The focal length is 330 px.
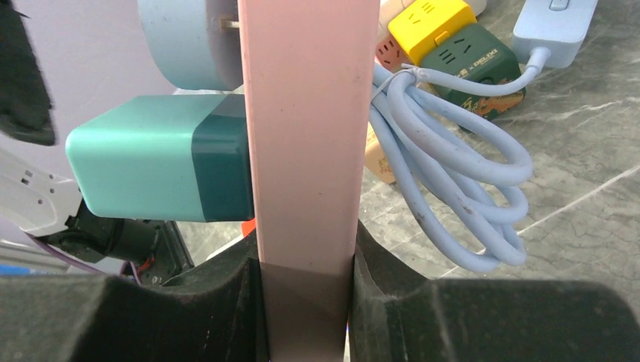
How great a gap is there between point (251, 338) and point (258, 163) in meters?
0.04

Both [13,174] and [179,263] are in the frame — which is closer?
[13,174]

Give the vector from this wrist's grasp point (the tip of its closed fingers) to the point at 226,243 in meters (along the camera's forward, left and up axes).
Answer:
(0.278, 0.125, -0.065)

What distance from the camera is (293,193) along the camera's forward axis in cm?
7.9

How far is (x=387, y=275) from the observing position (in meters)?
0.08

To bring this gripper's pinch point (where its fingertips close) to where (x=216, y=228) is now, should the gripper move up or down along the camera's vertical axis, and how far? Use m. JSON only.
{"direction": "down", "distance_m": 0.048}

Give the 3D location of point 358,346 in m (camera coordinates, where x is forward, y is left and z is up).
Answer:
(0.076, -0.008, -0.039)

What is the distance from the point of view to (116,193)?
0.268 ft

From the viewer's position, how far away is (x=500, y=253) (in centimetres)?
15.9

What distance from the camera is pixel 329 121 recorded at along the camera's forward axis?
0.233 ft

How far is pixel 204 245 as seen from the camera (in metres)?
0.45

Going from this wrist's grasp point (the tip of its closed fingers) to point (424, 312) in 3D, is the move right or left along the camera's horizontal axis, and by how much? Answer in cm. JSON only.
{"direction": "right", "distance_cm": 1.7}

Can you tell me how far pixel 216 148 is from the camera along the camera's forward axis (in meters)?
0.08

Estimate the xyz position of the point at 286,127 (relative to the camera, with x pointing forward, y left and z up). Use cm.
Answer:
(7.2, 0.9, 1.1)

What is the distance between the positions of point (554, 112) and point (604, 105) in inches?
1.19

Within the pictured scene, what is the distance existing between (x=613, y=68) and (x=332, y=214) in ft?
0.92

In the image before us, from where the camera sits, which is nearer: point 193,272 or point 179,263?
point 193,272

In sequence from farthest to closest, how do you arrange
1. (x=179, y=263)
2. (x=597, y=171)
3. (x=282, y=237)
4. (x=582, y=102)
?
(x=179, y=263) → (x=582, y=102) → (x=597, y=171) → (x=282, y=237)

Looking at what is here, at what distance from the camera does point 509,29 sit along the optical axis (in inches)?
12.06

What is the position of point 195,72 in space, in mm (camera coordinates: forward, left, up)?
(82, 33, 27)

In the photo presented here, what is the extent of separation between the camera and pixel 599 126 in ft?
0.76

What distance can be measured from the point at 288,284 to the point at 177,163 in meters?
0.04

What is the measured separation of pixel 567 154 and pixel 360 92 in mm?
237

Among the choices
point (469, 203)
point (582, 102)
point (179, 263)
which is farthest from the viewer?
point (179, 263)

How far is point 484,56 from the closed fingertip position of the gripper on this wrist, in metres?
0.19

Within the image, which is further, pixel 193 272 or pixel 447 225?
pixel 447 225

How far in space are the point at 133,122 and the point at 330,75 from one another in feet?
0.18
